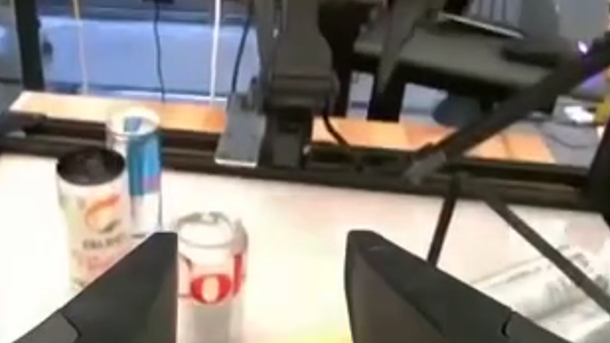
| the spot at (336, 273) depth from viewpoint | 650 millimeters |
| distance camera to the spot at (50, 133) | 791 millimeters |
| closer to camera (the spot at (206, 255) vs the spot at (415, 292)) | The spot at (415, 292) |
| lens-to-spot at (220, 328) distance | 514 millimeters |
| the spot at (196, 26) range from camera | 3335 millimeters |
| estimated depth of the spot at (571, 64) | 710 millimeters |
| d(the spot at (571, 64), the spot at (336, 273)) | 328 millimeters |
